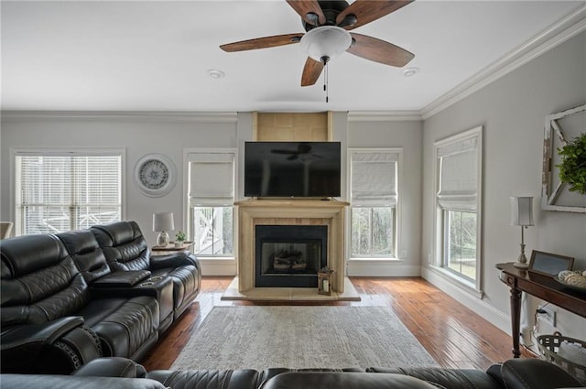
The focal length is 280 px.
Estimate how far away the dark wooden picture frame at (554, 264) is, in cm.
228.1
